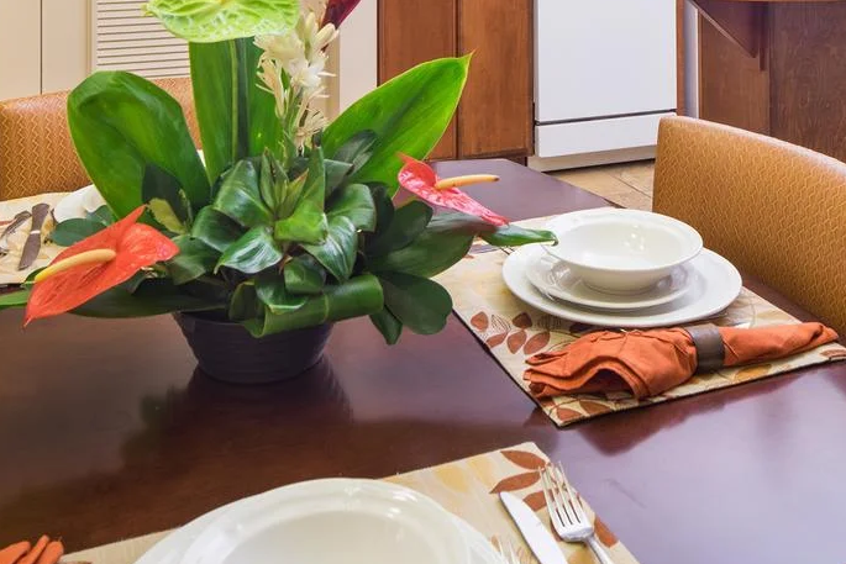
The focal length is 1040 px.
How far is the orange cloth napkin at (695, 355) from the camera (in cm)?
87.9
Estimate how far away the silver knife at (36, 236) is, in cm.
126.4
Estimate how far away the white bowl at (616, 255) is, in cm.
112.2
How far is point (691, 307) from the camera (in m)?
1.02
